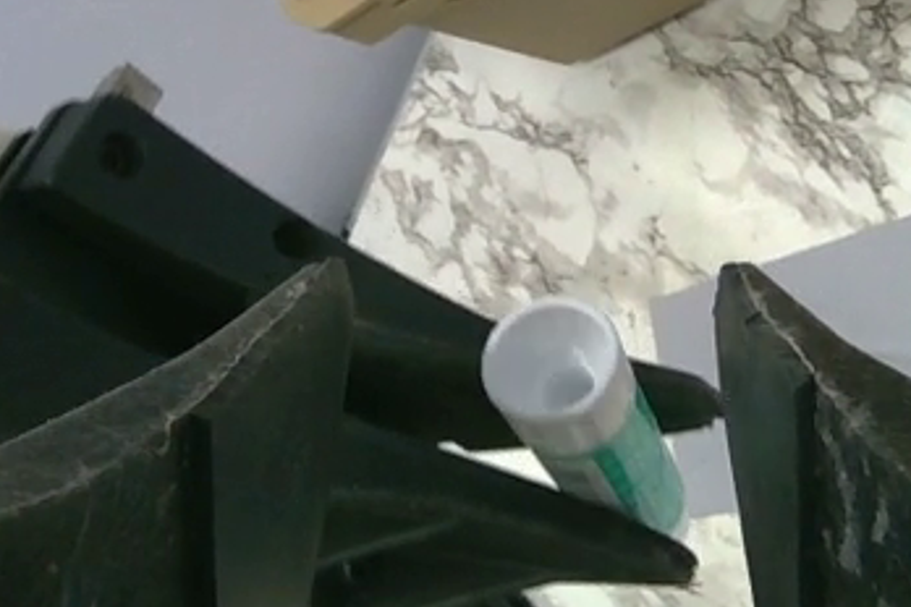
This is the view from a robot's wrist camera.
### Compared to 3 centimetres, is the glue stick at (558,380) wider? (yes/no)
No.

